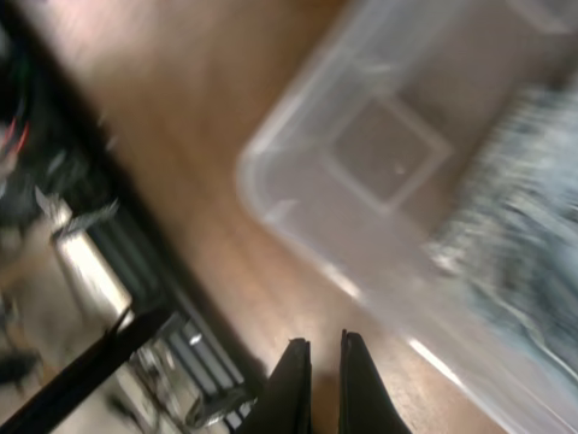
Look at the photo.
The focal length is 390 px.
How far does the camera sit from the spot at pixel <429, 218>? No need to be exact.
0.32 m
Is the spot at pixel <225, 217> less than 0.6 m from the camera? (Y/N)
Y
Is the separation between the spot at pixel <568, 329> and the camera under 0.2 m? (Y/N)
N
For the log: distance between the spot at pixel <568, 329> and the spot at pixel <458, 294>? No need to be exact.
0.09 m
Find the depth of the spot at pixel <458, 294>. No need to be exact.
0.33 m
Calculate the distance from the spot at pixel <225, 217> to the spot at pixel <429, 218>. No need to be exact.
0.18 m
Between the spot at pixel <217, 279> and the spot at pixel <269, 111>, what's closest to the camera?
the spot at pixel <269, 111>
